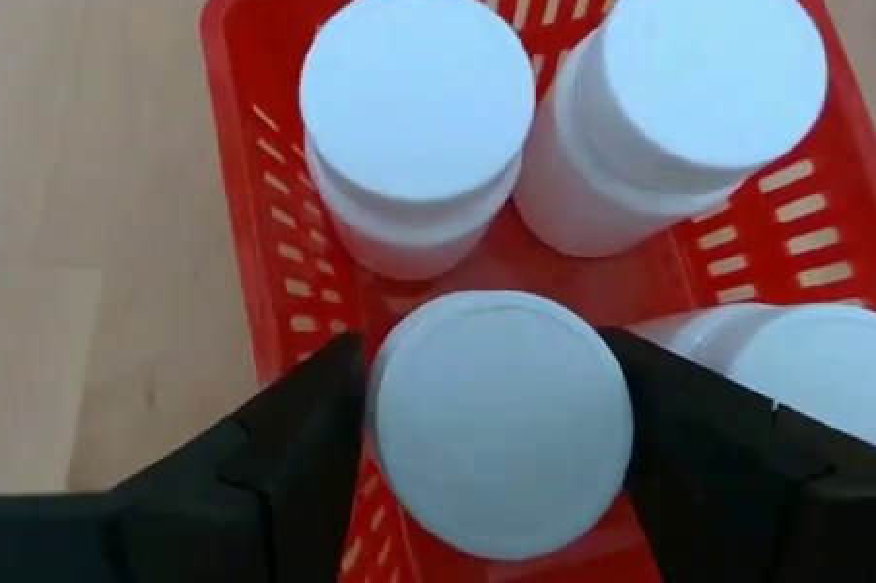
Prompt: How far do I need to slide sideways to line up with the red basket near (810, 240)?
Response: About 6.9 cm to the right.

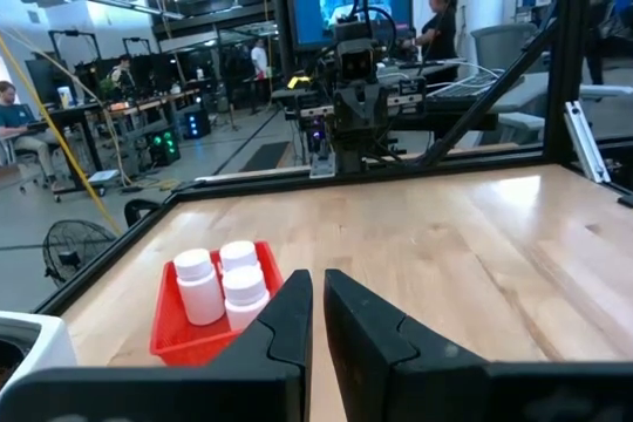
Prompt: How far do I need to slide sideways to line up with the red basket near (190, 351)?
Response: About 7.5 cm to the left.

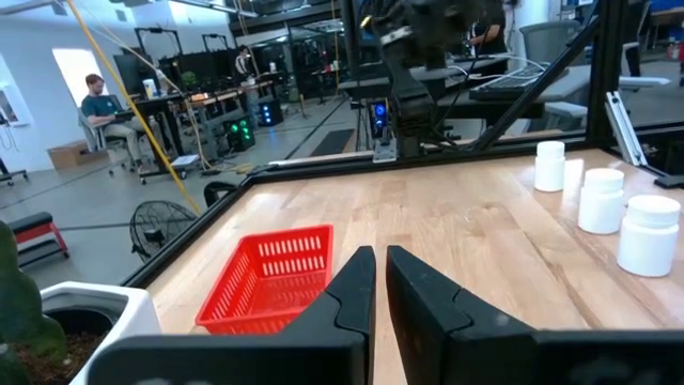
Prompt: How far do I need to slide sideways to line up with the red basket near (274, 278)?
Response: About 9.5 cm to the left.

